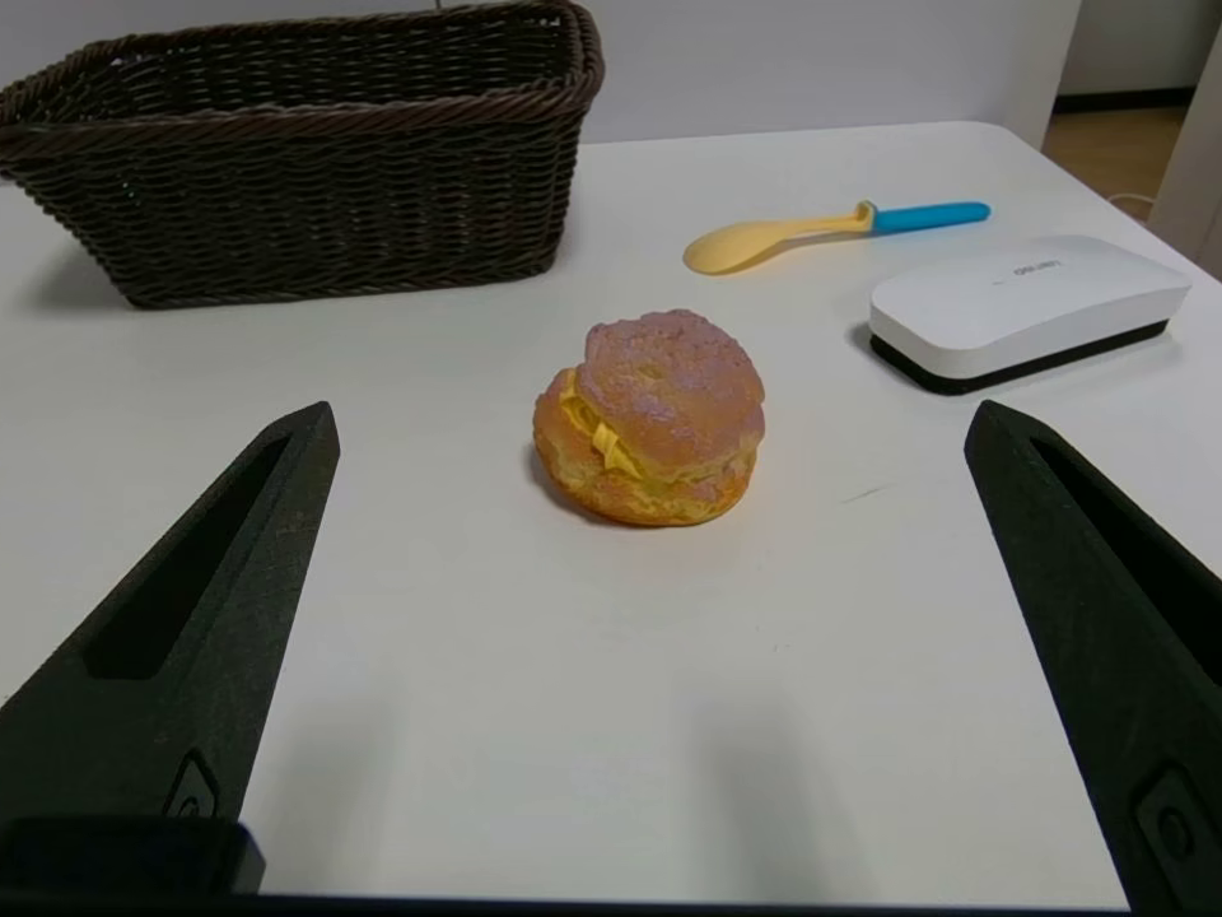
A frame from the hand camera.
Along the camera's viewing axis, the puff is 25.2 cm out.
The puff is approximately 7.6 cm in width.
